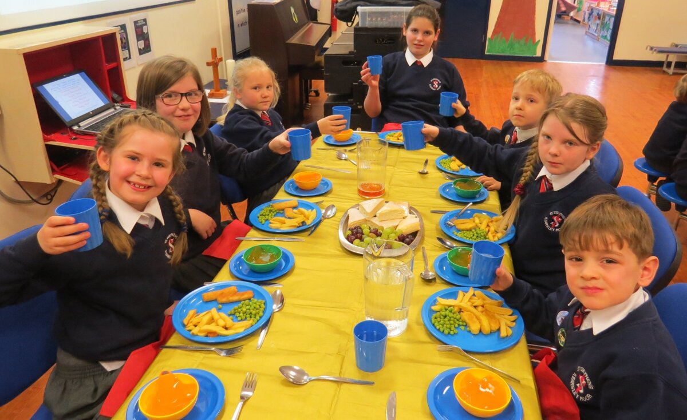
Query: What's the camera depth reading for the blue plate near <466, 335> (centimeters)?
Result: Roughly 143 cm from the viewpoint.
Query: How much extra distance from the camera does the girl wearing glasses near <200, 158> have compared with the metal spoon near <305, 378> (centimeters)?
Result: Close to 84 cm.
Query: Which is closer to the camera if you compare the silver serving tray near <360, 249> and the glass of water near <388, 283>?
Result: It's the glass of water.
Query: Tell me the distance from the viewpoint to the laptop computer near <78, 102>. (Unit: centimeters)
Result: It's about 278 cm away.
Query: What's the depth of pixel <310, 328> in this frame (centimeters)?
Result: It's roughly 145 cm from the lens.
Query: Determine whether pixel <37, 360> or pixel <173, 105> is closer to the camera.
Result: That's pixel <37, 360>.
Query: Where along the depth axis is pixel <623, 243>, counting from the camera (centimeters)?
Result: Maybe 134 cm.
